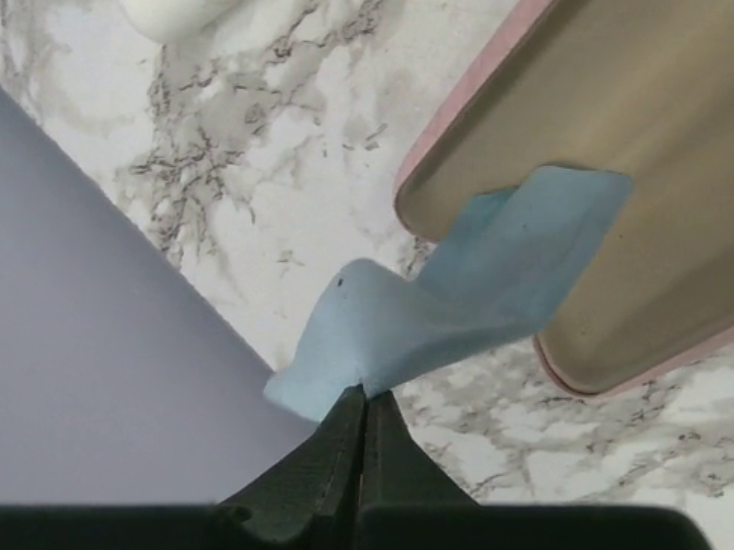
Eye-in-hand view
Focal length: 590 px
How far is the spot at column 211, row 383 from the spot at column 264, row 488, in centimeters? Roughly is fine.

34 cm.

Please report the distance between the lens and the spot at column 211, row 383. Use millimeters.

401 mm.

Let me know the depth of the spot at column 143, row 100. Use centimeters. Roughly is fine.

32 cm.

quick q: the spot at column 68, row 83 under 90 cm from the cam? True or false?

True.

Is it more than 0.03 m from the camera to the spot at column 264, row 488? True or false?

True.

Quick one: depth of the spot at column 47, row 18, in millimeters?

331 mm.

